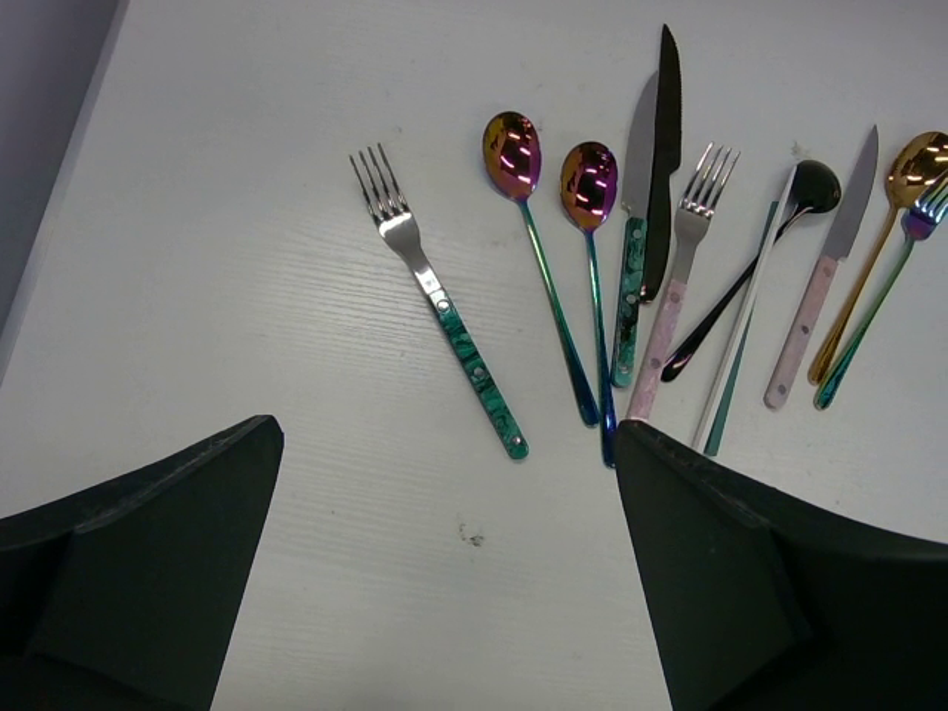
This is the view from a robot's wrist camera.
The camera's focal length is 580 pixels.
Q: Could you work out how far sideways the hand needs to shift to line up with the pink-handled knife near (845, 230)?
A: Right by 26.9 centimeters
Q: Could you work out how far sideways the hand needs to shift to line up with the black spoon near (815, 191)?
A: Right by 24.3 centimeters
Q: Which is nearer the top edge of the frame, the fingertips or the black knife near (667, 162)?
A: The black knife near (667, 162)
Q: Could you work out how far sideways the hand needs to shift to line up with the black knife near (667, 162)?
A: Right by 14.1 centimeters
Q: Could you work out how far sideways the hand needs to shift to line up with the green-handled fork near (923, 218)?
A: Right by 32.9 centimeters
